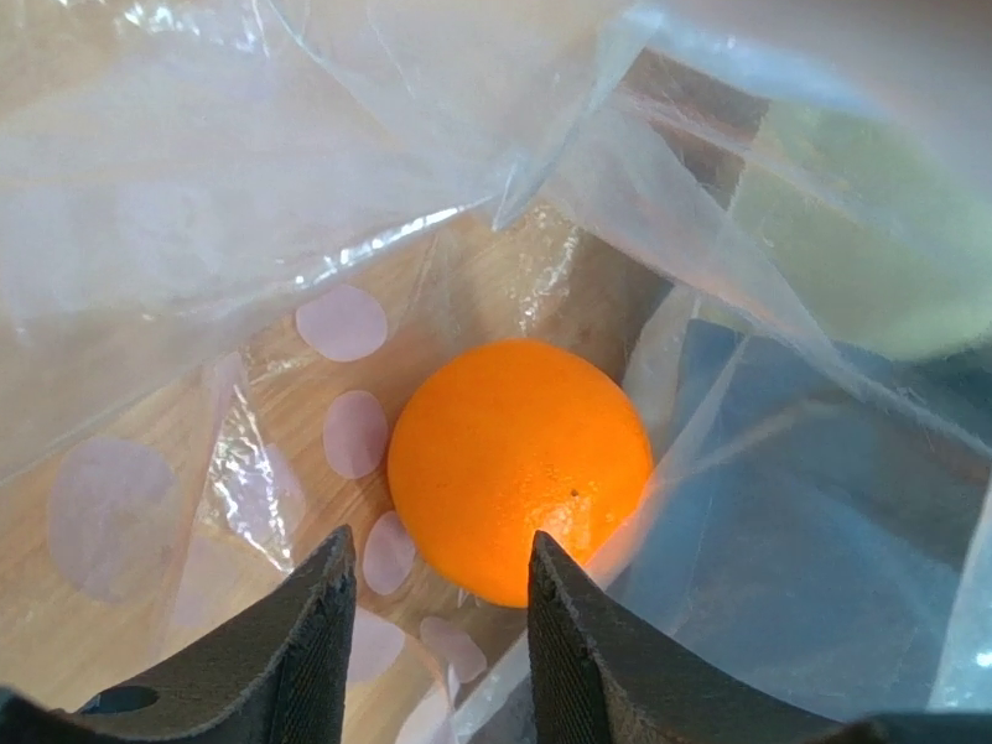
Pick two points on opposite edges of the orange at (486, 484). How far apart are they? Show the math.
Real size ≈ 7.4 cm
Edge pixels: (411, 537), (622, 390)
Size in the image = sqrt((622 - 411)^2 + (537 - 390)^2) = 257 px
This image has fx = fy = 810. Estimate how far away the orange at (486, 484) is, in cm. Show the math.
Distance = focal length * real size / size in the image = 810 * 7.4 / 257 = 23.3 cm
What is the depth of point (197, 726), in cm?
6.1
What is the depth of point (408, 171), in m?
0.241
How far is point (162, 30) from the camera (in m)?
0.177
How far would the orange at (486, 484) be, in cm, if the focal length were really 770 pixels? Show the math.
Distance = focal length * real size / size in the image = 770 * 7.4 / 257 = 22.2 cm
